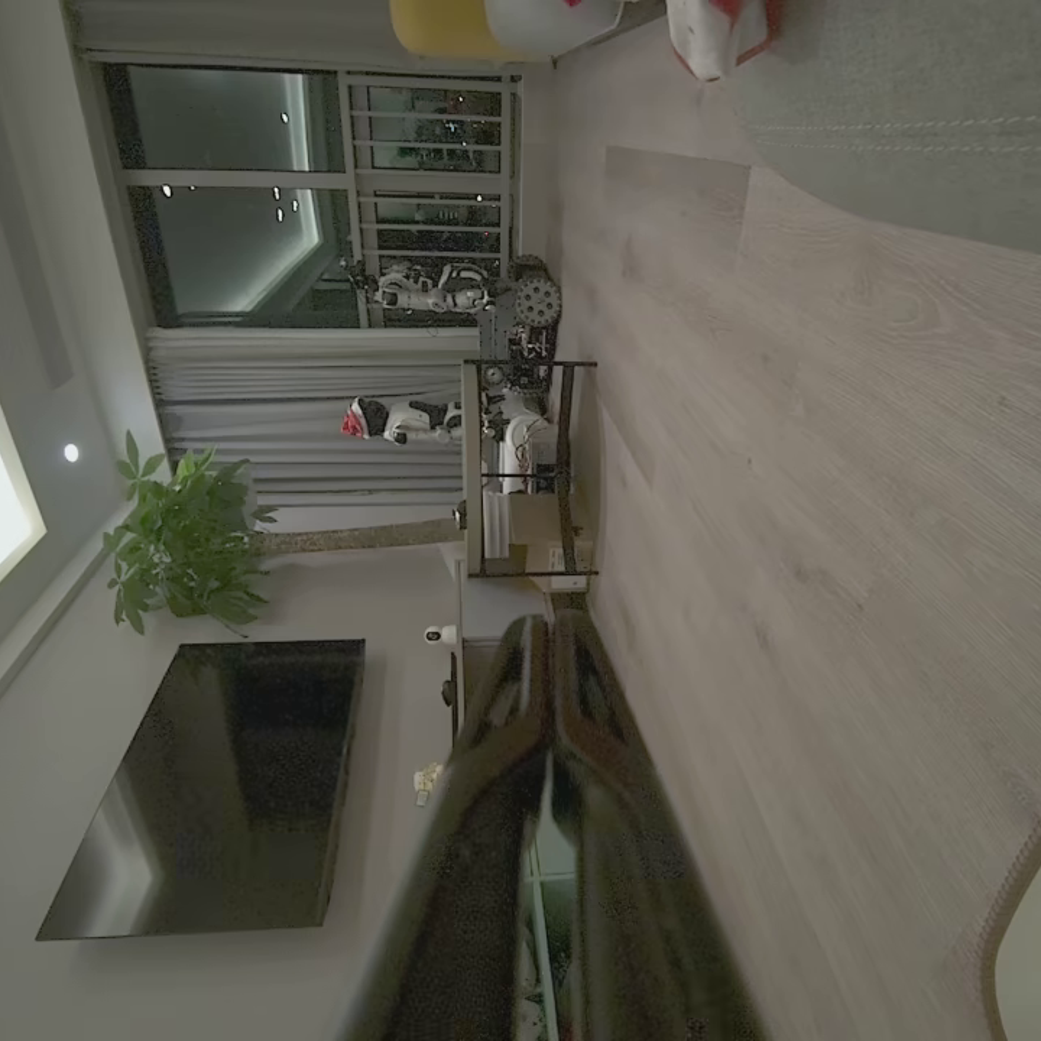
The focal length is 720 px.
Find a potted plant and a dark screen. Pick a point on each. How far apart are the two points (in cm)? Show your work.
Potted plant: pixel (184, 544), depth: about 378.5 cm
Dark screen: pixel (229, 782), depth: about 251.1 cm
Offset across the image: about 112.1 cm
Depth offset = 378.5 - 251.1 = 127.4 cm
Distance = sqrt(offset across the image^2 + depth offset^2) = sqrt(112.1^2 + 127.4^2) = 169.7 cm
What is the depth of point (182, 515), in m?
3.826
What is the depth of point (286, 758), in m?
2.562
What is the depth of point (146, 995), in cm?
195.5
